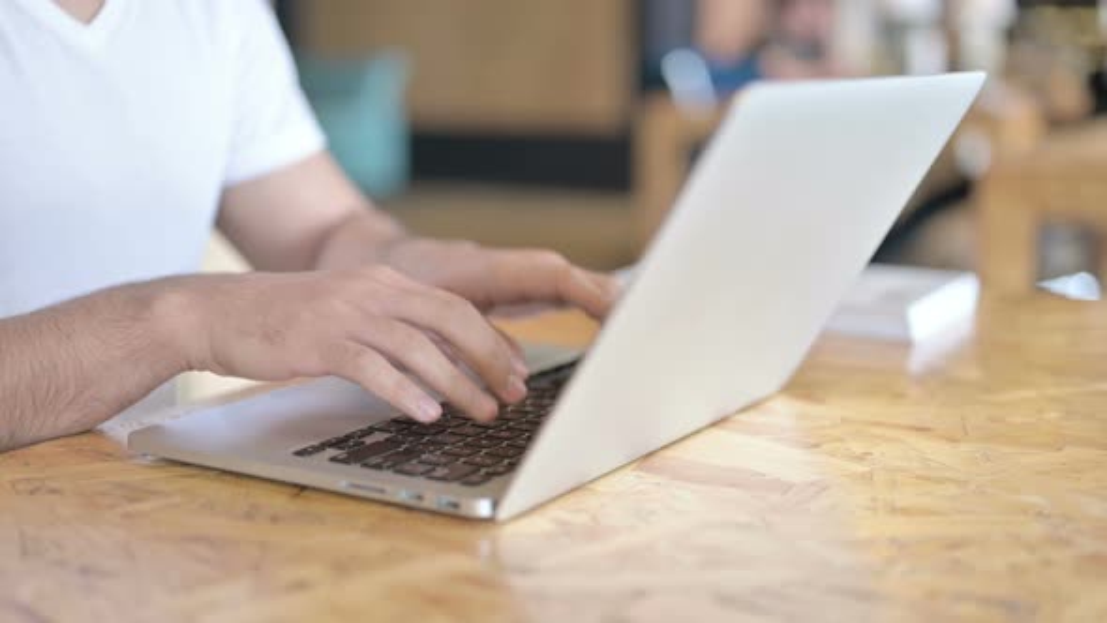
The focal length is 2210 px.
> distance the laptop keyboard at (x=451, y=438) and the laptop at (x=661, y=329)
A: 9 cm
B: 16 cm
B: 16 cm
